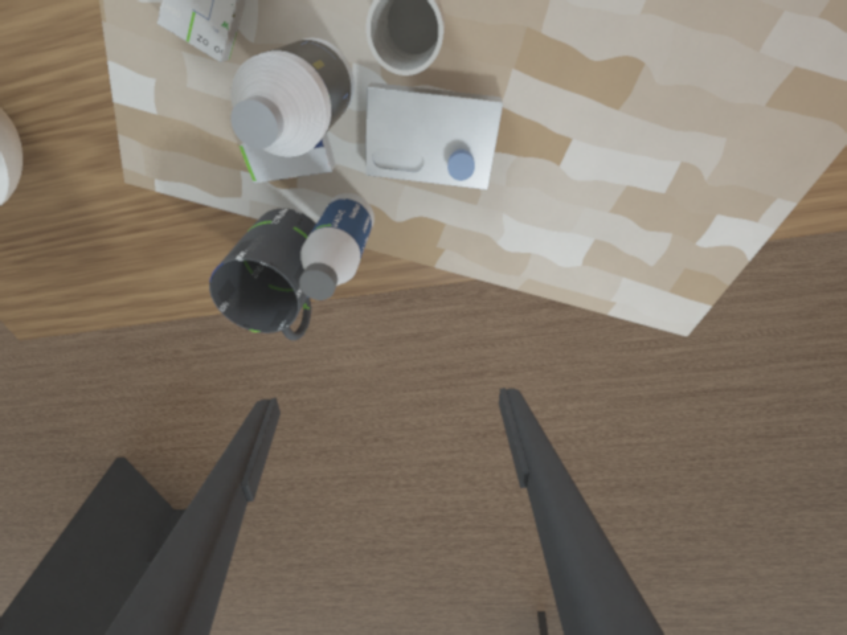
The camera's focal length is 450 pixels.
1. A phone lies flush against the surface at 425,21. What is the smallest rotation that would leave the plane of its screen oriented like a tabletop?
0°
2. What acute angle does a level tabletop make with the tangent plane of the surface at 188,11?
0°
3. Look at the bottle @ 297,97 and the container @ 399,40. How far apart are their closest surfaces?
39 millimeters
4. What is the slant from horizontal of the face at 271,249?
90°
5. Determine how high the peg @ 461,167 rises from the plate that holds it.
12 millimeters
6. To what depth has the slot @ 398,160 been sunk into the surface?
5 millimeters
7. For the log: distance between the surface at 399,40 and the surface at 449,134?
88 millimeters
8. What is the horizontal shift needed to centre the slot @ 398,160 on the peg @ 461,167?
60 millimeters
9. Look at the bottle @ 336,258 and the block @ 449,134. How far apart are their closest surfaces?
33 millimeters
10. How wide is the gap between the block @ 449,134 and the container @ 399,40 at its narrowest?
23 millimeters
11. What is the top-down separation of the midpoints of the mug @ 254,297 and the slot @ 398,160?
167 millimeters
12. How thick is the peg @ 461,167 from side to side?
26 millimeters
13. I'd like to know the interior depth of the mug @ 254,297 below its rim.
104 millimeters
